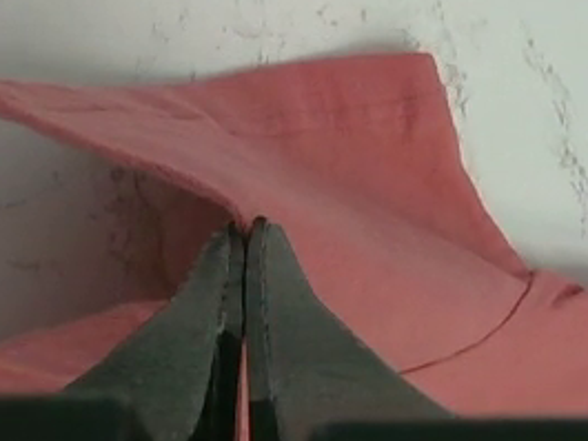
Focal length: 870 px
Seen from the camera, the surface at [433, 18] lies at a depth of 31.1 cm.
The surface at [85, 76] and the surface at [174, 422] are 18.6 cm apart.
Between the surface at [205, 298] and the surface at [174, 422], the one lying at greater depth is the surface at [205, 298].
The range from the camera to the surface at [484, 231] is 32.3 cm.
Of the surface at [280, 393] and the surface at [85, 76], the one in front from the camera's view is the surface at [280, 393].
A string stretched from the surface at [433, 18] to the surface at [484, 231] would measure 8.0 cm.
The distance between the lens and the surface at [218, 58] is 26.5 cm.
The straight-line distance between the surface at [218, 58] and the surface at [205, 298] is 16.6 cm.
